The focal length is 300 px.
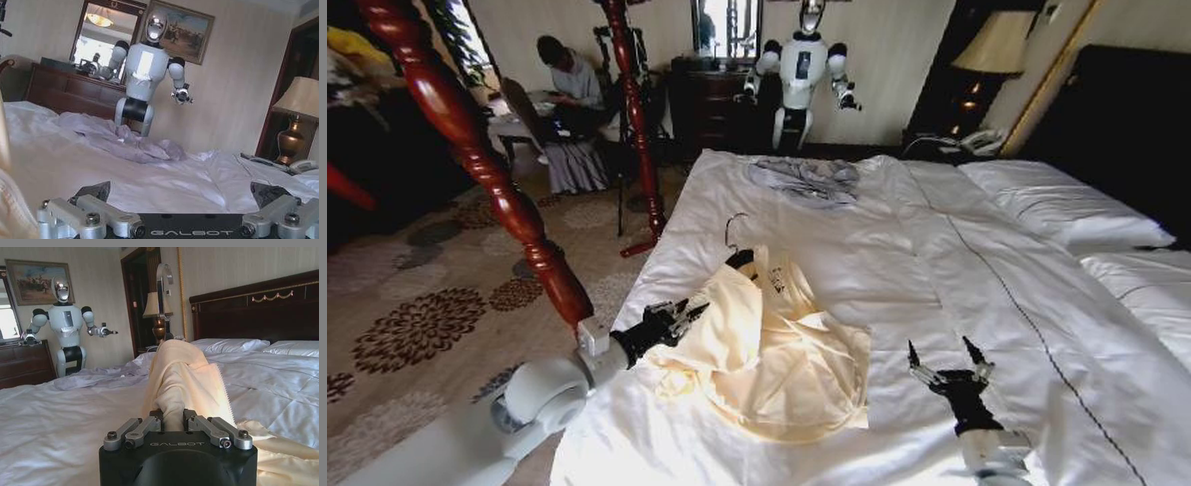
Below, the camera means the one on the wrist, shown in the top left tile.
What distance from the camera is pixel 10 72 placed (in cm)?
294.3

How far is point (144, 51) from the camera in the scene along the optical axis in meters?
2.006

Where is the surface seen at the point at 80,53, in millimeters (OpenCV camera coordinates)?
(-940, -784, 3571)

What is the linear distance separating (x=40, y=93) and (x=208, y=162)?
226.1 centimetres

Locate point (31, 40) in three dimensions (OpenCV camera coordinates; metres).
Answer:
(-1.520, -0.938, 3.571)

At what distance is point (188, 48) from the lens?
11.812ft

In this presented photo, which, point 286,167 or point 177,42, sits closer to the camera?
point 286,167

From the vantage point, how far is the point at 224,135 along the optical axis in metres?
3.685

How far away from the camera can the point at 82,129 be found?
1308mm

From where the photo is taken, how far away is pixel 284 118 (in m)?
3.525

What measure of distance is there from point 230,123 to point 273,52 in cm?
101.9

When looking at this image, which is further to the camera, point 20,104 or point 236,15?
point 236,15

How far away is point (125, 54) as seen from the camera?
208.2cm

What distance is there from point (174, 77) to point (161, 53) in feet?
0.634

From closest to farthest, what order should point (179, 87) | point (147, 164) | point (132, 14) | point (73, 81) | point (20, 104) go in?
point (147, 164), point (20, 104), point (179, 87), point (73, 81), point (132, 14)

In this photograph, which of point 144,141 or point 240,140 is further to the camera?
point 240,140

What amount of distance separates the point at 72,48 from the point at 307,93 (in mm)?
2598

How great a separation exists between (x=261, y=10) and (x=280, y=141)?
1.917 meters

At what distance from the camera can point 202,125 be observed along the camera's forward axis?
368.0cm

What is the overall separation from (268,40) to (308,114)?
1.681 m

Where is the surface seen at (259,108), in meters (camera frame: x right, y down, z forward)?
(1.234, -0.136, 3.654)

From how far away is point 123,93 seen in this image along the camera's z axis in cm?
318.4

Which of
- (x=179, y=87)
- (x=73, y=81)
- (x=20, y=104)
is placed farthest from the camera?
(x=73, y=81)
